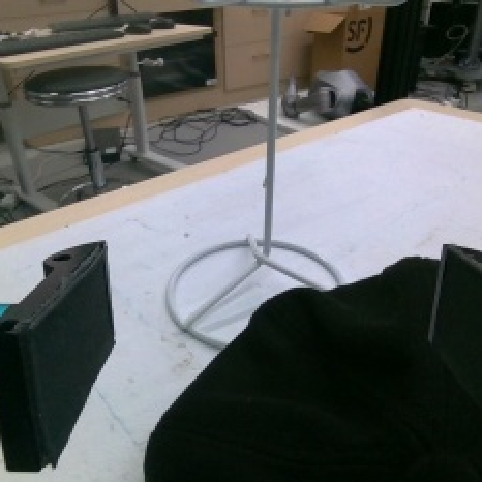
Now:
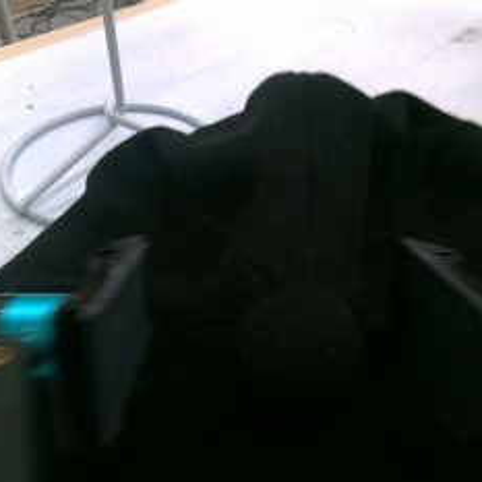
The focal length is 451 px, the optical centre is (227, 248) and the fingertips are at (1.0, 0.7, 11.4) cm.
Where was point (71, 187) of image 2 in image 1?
[221, 309]
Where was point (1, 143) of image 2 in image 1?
[166, 265]
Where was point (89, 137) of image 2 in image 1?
[238, 269]
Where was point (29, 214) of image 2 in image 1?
[191, 331]
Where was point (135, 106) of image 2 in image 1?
[273, 242]
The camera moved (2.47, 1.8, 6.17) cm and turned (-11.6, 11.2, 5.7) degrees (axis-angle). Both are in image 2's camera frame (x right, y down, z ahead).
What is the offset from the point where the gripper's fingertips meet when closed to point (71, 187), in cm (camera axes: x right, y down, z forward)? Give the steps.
Match in image 1: (221, 309)
Lens distortion: small
Corrected for the turn = (221, 309) rotated by (11.6, -11.2, -5.7) degrees = (133, 222)
Parallax in x = 133 - 71 = 62 px
Pixels from centre = 133 - 227 = -94 px
Depth = (focal length * move right - pixels from centre * move ahead) / parallax = (451 * 2.47 - (-94) * 6.17) / 62 = (1113.97 - (-579.98)) / 62 = 1693.95 / 62 = 27.3 cm
Right of the camera = (x - centre x) * depth / focal length = (71 - 227) * 27.3 / 451 = -9.4 cm
Down from the camera = (y - centre y) * depth / focal length = (187 - 248) * 27.3 / 451 = -3.7 cm
From the fingertips = (right, down, depth) - fingertips = (-9.4, -3.7, 27.3) - (1.0, 0.7, 11.4) = (-10.4, -4.4, 15.9) cm
Is that point where the fingertips would close? no
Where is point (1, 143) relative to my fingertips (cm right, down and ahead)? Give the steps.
Match in image 1: (166, 265)
Lens distortion: small
Corrected for the turn = (166, 265) rotated by (11.6, -11.2, -5.7) degrees = (69, 182)
Parallax in x = 69 - 1 = 68 px
Pixels from centre = 69 - 227 = -158 px
Depth = (focal length * move right - pixels from centre * move ahead) / parallax = (451 * 2.47 - (-158) * 6.17) / 68 = (1113.97 - (-974.86)) / 68 = 2088.83 / 68 = 30.7 cm
Right of the camera ~ -15.6 cm
Down from the camera ~ -7.2 cm
From the fingertips = (right, down, depth) - fingertips = (-15.6, -7.2, 30.7) - (1.0, 0.7, 11.4) = (-16.6, -7.9, 19.3) cm
Is that point where the fingertips would close? no
